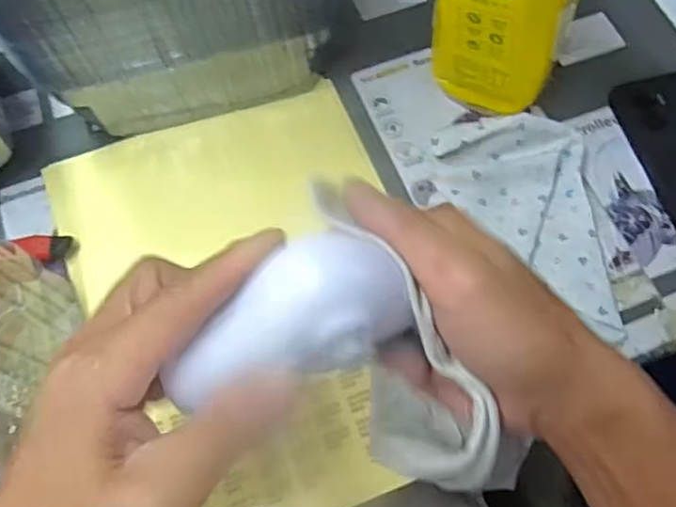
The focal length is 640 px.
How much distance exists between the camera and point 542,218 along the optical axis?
416 mm

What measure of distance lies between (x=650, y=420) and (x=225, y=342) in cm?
17.4

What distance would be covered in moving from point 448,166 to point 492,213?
0.046 m

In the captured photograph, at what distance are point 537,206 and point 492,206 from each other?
0.030m

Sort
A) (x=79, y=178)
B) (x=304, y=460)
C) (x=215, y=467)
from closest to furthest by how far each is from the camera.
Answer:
(x=215, y=467)
(x=304, y=460)
(x=79, y=178)

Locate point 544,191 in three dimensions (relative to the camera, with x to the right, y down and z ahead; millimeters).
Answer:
(140, -42, 422)

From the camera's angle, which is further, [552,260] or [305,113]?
[305,113]

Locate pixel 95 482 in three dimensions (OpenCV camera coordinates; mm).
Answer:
(-81, 77, 224)

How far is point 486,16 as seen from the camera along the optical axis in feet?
1.233

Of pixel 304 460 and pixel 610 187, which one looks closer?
pixel 304 460

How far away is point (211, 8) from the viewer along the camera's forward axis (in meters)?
0.394

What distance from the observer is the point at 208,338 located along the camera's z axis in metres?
0.253

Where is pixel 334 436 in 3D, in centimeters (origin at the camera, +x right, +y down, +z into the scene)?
(-0.1, 10.6, 37.2)

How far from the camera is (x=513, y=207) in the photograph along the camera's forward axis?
0.422 m

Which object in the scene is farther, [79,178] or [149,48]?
[79,178]

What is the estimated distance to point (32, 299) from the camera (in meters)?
0.375

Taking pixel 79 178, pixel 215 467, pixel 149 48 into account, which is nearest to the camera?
pixel 215 467

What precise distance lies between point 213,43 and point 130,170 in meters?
0.115

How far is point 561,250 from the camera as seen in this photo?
0.403 m

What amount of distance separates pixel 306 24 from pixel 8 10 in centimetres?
17.0

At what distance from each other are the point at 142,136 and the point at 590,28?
35.4 cm

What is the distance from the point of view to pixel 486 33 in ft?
1.270

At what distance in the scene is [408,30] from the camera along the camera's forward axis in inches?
20.19
